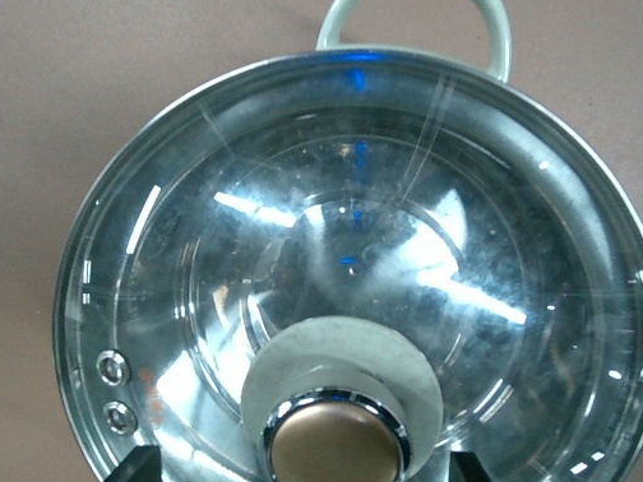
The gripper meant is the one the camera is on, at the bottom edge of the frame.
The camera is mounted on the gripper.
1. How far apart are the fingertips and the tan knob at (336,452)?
~3.9 cm.
